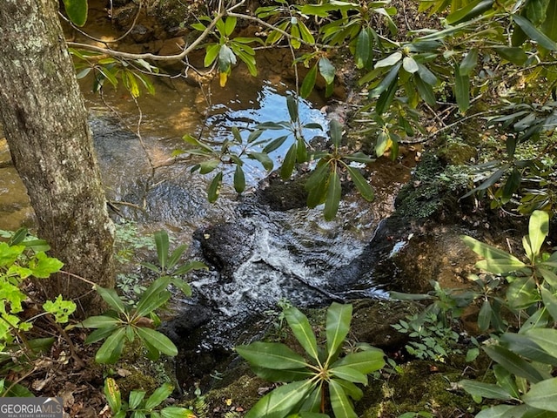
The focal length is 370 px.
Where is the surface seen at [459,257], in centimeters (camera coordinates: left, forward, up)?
(-137, 281, -37)

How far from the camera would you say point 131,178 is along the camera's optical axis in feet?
12.8

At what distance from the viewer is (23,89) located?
1.18 metres

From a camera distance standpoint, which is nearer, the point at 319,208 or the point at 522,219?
the point at 522,219

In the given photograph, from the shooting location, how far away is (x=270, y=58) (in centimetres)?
656

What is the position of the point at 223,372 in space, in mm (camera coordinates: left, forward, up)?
(347, 2330, -1026)

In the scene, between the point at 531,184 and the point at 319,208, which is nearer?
the point at 531,184

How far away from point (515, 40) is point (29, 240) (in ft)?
5.49

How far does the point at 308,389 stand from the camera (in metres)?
0.96

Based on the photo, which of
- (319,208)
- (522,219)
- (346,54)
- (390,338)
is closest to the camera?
(390,338)

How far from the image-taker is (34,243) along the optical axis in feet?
4.11

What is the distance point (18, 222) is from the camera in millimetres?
2994

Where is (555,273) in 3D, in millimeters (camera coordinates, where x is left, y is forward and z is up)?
(-831, 1111, -194)

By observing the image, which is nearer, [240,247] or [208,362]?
[208,362]

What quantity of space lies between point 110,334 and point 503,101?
2239 mm

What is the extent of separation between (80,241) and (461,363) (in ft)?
6.10

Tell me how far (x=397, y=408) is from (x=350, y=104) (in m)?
4.44

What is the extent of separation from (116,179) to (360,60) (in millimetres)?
3173

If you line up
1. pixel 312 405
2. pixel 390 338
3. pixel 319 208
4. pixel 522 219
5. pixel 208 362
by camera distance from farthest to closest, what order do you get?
pixel 319 208 → pixel 522 219 → pixel 208 362 → pixel 390 338 → pixel 312 405

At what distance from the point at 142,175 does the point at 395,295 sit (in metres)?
3.24

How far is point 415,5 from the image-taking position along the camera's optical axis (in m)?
5.68

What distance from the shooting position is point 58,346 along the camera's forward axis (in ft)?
5.01

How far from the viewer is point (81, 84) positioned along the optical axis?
5039 millimetres
